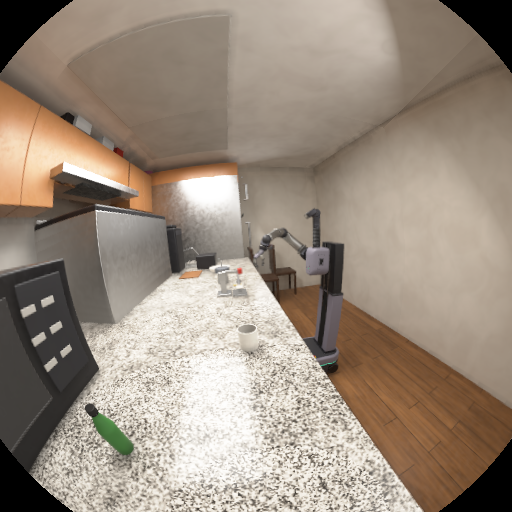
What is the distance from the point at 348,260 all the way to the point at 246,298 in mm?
2380

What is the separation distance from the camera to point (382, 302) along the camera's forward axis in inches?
85.90

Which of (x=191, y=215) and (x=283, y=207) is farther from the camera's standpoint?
(x=283, y=207)

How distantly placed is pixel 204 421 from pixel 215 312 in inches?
30.67

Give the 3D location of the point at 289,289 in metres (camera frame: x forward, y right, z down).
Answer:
(4.114, 0.743, 0.743)

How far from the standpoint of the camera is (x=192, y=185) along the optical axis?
9.644ft

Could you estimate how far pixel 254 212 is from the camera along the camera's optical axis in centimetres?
383.6

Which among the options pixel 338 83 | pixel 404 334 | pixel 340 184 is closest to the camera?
pixel 338 83

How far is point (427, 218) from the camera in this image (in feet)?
4.453

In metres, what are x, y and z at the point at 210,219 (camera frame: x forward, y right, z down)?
(3.064, -0.760, -0.609)

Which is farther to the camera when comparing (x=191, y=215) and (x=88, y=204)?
(x=191, y=215)

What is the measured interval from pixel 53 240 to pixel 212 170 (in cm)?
264.7

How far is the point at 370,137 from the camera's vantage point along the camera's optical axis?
191.4cm

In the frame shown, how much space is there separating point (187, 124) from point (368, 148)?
2.364 m

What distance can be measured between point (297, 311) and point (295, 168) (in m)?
2.969

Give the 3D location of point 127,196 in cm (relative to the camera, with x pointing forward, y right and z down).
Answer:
(189.7, -159.4, -73.8)

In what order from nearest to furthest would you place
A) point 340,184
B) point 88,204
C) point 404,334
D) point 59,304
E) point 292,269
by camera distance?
1. point 59,304
2. point 404,334
3. point 88,204
4. point 340,184
5. point 292,269

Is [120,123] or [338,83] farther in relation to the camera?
[120,123]

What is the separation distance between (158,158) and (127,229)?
1963 millimetres

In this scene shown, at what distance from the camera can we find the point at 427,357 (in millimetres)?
1221

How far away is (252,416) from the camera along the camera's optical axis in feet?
1.292

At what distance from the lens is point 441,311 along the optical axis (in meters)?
1.198

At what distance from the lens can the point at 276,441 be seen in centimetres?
30.3
